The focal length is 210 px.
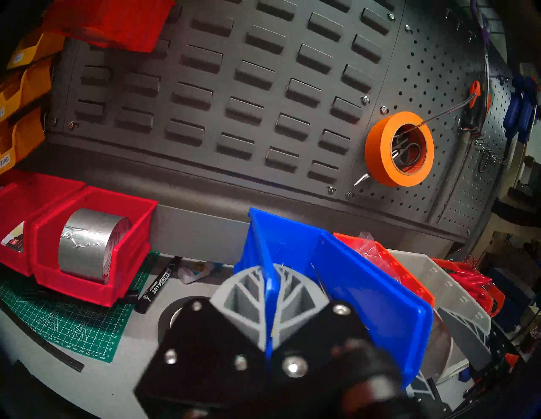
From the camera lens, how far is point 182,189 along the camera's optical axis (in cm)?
39.9

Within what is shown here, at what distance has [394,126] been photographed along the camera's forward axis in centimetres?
27.8

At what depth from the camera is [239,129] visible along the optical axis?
28.9 centimetres

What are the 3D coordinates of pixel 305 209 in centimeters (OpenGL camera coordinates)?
(7.4, 0.2, -42.7)

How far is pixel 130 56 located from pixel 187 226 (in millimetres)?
251

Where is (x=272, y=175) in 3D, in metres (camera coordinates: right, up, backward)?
(0.004, 0.055, -0.324)

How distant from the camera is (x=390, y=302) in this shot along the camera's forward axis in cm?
12.3

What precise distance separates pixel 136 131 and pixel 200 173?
0.11 m

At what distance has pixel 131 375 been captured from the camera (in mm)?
196

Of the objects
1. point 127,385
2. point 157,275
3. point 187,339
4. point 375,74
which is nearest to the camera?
point 187,339

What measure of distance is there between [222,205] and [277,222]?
0.21 meters

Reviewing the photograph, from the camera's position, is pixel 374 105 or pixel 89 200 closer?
pixel 89 200

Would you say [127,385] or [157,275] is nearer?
[127,385]

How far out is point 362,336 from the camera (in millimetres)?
61

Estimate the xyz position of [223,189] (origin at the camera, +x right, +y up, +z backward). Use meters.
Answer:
(-0.093, 0.042, -0.410)

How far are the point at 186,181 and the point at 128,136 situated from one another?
5.53 inches

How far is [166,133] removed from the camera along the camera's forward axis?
0.900ft

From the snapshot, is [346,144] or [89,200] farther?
[346,144]

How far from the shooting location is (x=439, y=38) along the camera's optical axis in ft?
0.88

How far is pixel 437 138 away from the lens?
34.4cm

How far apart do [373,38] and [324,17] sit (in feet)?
0.28

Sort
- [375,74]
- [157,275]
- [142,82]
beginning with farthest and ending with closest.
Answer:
[157,275] → [375,74] → [142,82]

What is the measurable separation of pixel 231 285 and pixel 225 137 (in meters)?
0.24
